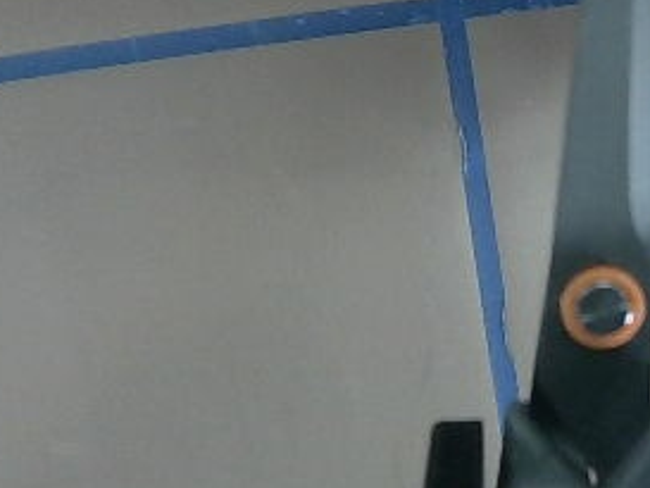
### Determine whether point column 165, row 191 is located at a distance greater than 100 centimetres from the camera. Return a boolean.
false

### Looking at this photo, what's the depth of point column 277, row 422? Use centimeters.
47.4

### Estimate depth: point column 60, row 132. Use centimeters.
45.2

### How far away from the viewer does point column 82, row 67 sit? Use centimeters.
44.4

### What depth does the camera see point column 496, row 220 at? Use centimeters.
43.7

### Depth to point column 405, row 136, please. Use centimeters.
43.3

